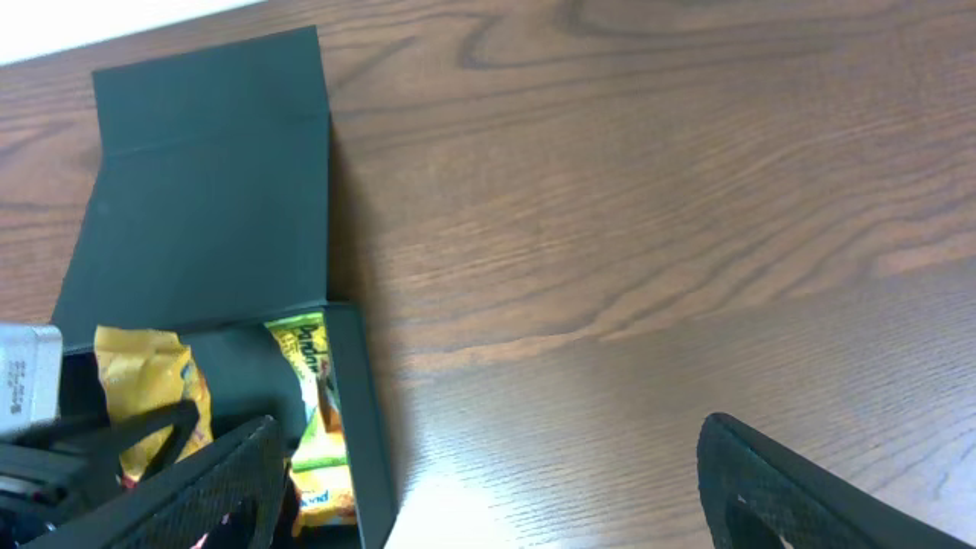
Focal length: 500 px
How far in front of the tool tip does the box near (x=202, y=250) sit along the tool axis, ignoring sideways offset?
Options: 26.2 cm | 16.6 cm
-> 26.2 cm
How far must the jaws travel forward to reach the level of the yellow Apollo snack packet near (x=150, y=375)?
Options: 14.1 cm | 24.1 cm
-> 14.1 cm
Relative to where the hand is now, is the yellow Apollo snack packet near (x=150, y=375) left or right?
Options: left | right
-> left
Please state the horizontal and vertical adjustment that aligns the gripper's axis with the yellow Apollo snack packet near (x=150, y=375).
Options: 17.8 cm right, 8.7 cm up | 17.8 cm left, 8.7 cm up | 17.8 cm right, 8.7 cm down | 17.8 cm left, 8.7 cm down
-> 17.8 cm left, 8.7 cm down
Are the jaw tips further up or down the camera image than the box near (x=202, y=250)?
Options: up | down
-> down
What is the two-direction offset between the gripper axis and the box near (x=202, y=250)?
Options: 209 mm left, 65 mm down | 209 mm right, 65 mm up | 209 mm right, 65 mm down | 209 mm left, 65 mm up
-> 209 mm left, 65 mm down
